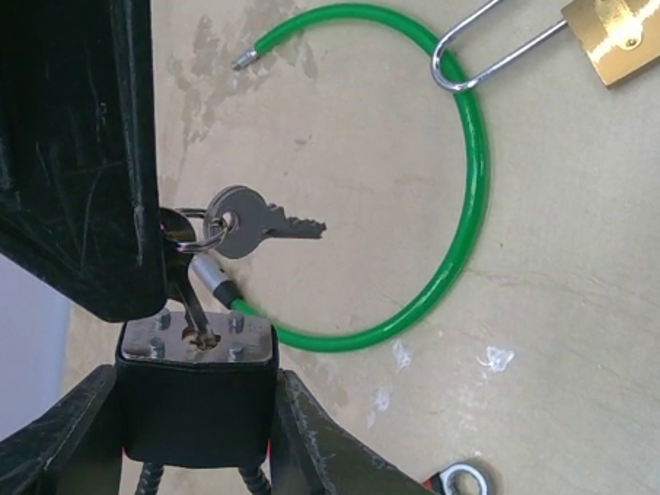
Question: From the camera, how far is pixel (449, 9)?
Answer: 458 millimetres

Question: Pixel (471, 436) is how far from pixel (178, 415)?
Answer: 330 millimetres

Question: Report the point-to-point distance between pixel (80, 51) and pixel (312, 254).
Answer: 422 millimetres

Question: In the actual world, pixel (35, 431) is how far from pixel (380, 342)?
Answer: 384 millimetres

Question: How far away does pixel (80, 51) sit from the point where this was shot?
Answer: 91 millimetres

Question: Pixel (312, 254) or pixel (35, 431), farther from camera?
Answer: pixel (312, 254)

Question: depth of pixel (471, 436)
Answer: 420 millimetres

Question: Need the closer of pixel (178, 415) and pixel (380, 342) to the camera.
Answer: pixel (178, 415)

